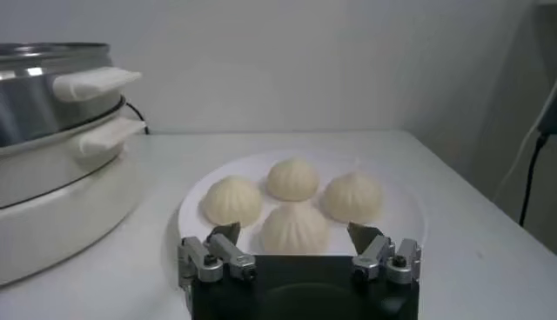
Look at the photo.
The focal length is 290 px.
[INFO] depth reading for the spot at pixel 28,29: 54.5 cm
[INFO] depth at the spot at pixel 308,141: 63.6 cm
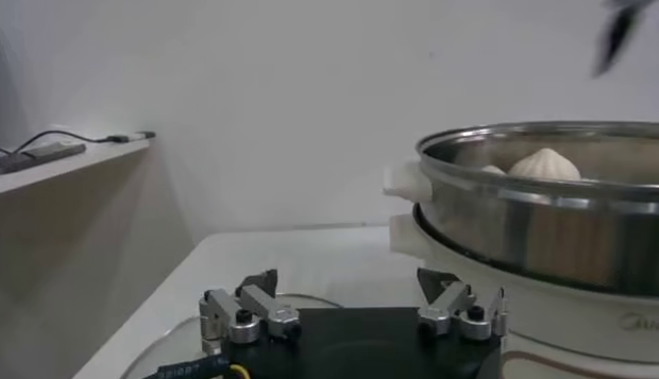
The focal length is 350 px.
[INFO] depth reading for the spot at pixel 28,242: 79.6 cm
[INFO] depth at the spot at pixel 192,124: 69.0 cm
